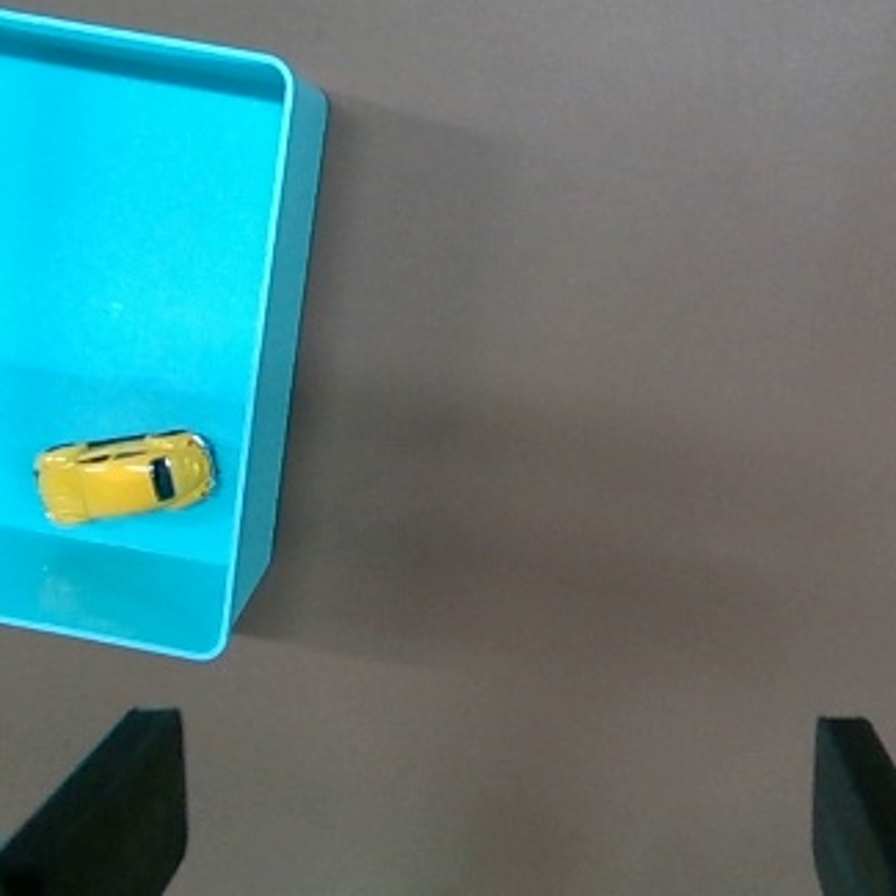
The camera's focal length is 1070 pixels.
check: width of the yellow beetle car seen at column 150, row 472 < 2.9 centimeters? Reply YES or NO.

NO

